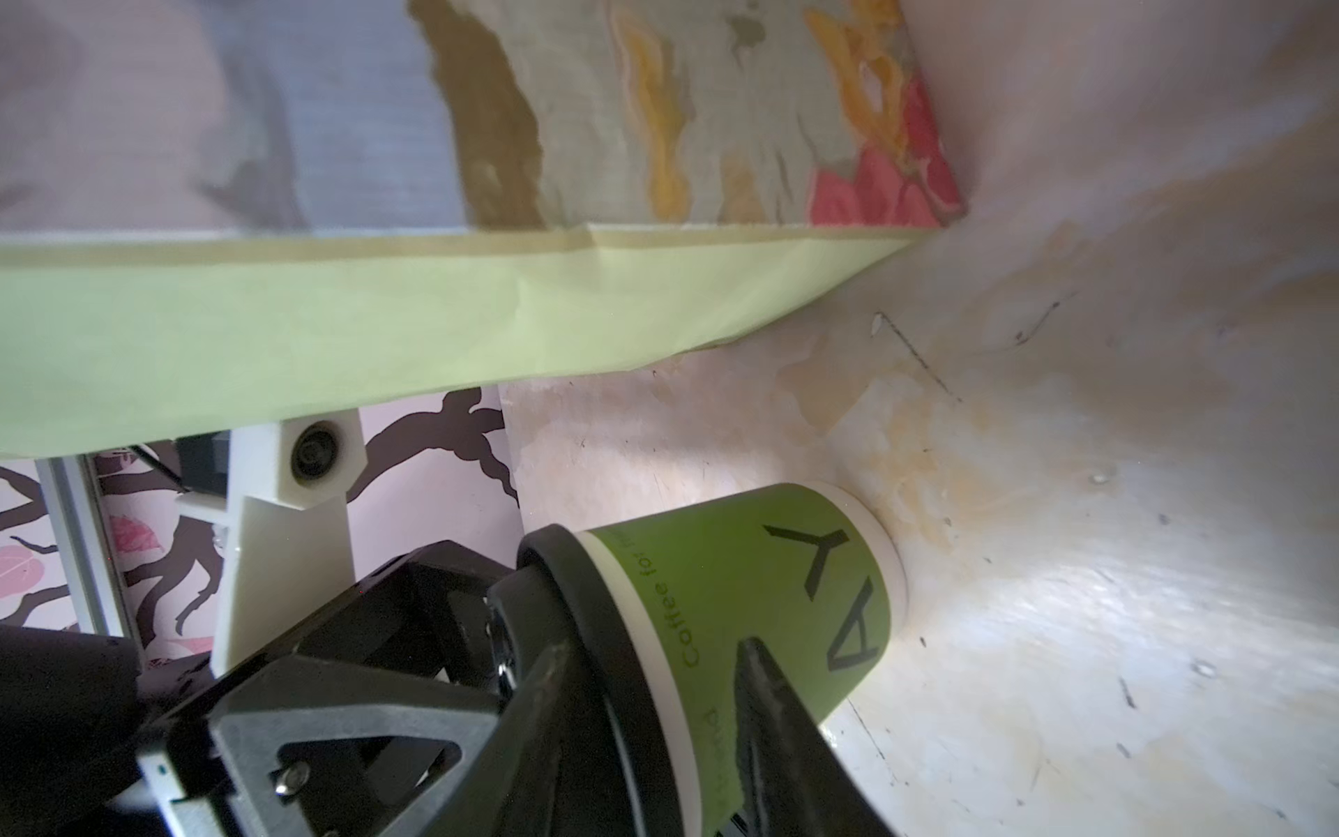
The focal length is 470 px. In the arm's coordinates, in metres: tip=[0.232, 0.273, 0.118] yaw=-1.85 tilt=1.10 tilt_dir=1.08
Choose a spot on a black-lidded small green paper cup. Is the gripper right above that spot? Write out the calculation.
Black-lidded small green paper cup: at (778, 565)
Going straight down, the gripper lands at: (948, 527)
Offset right in the picture ≈ -0.017 m
Offset up in the picture ≈ -0.006 m
Picture right, in the arm's axes = (cos(yaw), sin(yaw)) = (cos(-1.85), sin(-1.85)) = (-0.276, -0.961)
Picture up, in the arm's axes = (-sin(yaw), cos(yaw)) = (0.961, -0.276)
Move = offset right · picture right + offset up · picture up = -0.017 · (-0.276, -0.961) + (-0.006) · (0.961, -0.276) = (-0.001, 0.018) m
Target = tip + move = (0.232, 0.273) + (-0.001, 0.018) = (0.231, 0.291) m
Distance to move = √((-0.001)² + 0.018²) = 0.018 m
Lined up (within 0.02 m)? 0.018 < 0.02, so yes
